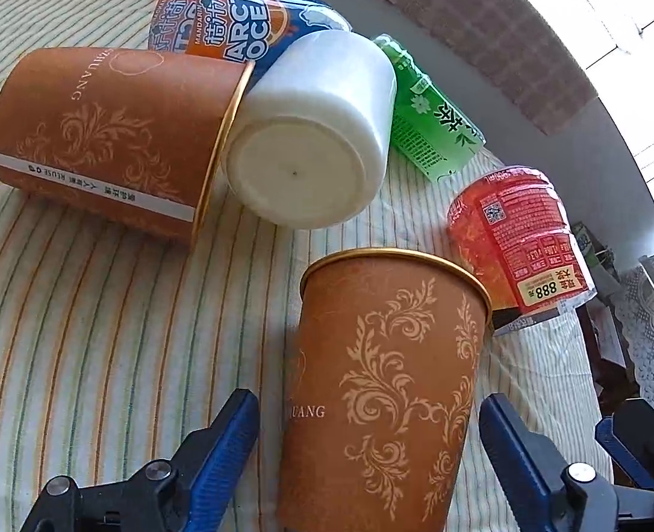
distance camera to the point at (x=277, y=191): 15.1 centimeters.
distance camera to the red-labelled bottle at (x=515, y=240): 20.0 centimeters.
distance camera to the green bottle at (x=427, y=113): 24.6 centimeters.
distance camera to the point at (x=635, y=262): 81.8 centimeters.
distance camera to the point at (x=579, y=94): 42.6 centimeters.
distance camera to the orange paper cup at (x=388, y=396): 9.1 centimeters.
